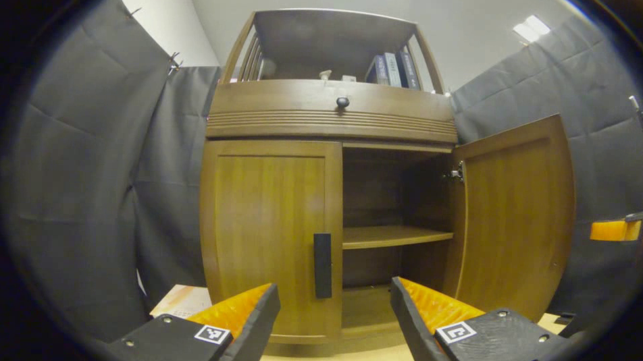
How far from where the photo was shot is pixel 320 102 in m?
0.433

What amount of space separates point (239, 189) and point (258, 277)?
0.659ft

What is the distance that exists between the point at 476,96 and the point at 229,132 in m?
1.045

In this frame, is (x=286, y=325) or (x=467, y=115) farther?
(x=467, y=115)

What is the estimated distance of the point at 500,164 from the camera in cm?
29.5

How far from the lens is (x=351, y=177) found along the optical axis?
0.746 m

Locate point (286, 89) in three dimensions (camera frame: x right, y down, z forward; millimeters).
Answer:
(-79, -228, 435)

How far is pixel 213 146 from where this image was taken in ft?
1.283

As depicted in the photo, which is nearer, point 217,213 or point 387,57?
point 217,213

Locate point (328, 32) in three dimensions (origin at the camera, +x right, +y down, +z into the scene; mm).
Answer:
(17, -612, 609)

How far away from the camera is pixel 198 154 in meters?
0.881

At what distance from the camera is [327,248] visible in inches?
14.79

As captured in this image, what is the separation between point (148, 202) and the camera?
768 mm

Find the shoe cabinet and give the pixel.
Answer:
(333, 116)

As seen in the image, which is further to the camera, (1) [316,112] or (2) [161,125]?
(2) [161,125]

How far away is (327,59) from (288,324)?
1.006 m

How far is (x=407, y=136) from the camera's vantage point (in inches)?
16.92

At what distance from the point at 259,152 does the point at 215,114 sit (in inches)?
6.27
